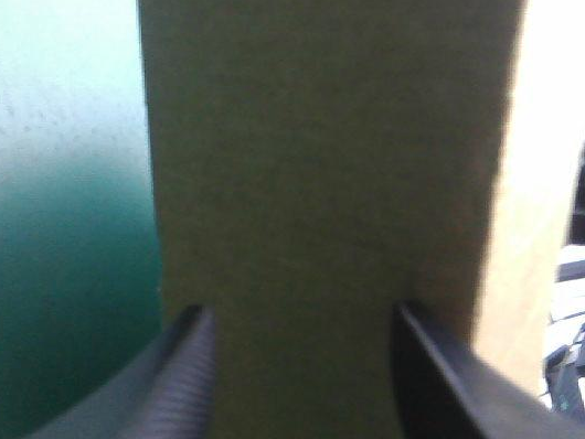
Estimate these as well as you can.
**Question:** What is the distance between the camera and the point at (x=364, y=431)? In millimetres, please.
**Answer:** It's about 139 mm away.

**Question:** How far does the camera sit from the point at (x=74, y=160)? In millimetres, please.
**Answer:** 318 mm, roughly.

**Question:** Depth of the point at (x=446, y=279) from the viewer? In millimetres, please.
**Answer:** 117 mm.

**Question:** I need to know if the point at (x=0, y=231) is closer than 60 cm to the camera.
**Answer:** Yes.

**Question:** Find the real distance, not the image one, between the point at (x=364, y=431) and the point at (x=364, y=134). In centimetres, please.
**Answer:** About 7.5 cm, straight-line.

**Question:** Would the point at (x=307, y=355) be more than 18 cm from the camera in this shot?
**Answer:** No.

